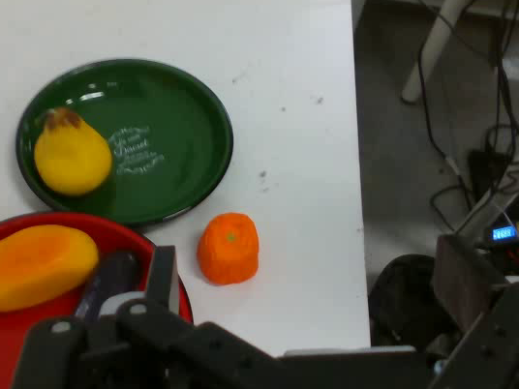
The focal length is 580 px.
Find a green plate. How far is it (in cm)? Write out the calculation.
Location: (165, 125)
Edge pixels: (22, 117), (228, 163)
Apparent span = sqrt((228 - 22)^2 + (163 - 117)^2) = 211 px
Physical span: about 21.8 cm
Distance = focal length * physical span / apparent span = 580 * 21.8 / 211 = 59.9 cm
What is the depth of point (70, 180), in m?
0.548
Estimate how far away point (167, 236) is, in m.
0.571
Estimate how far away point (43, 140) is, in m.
0.548
